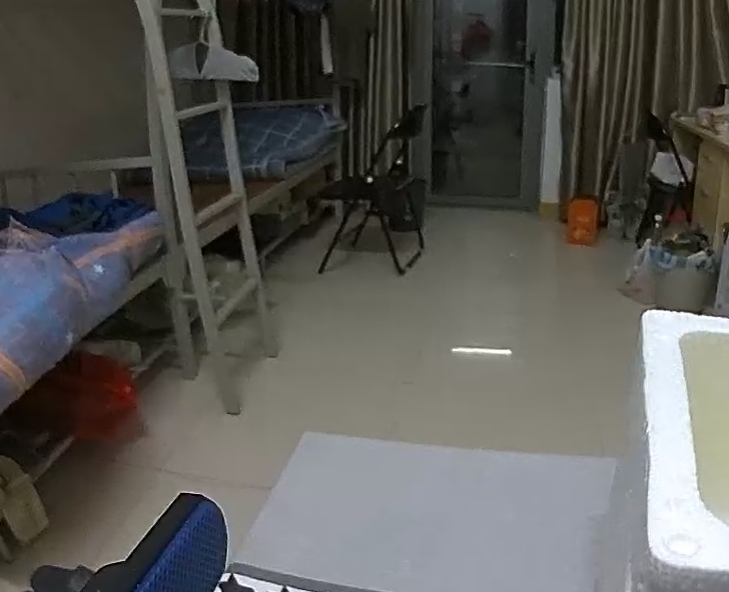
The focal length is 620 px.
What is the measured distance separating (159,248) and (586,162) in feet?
8.49

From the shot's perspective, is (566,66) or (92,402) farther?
(566,66)

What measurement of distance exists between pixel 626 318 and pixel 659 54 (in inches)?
71.62

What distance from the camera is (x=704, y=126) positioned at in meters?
2.54

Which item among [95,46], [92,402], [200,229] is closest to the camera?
[92,402]

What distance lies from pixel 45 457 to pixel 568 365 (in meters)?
1.68

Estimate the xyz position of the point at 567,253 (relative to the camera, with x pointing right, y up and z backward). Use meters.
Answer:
(1.048, 0.226, -3.084)

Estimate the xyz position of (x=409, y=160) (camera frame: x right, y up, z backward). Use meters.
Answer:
(0.259, 0.829, -3.716)

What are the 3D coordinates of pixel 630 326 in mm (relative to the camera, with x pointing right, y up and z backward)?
(1045, -119, -2276)

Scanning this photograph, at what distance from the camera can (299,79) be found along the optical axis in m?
3.68

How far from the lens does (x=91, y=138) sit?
108.41 inches

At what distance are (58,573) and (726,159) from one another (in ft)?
8.88

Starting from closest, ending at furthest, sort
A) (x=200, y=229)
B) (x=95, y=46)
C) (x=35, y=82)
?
(x=200, y=229) < (x=35, y=82) < (x=95, y=46)

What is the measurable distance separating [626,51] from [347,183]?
5.865 ft

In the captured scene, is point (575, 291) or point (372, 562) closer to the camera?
point (372, 562)

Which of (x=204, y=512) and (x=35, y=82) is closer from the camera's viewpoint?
(x=204, y=512)

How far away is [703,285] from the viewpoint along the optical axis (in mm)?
2236

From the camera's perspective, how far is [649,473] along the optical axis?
18.0cm

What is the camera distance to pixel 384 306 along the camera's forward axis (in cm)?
257.7

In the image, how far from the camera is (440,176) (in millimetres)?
3949

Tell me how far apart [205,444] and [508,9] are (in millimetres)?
3068

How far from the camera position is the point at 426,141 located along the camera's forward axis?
386.2 centimetres

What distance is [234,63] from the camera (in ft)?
5.82
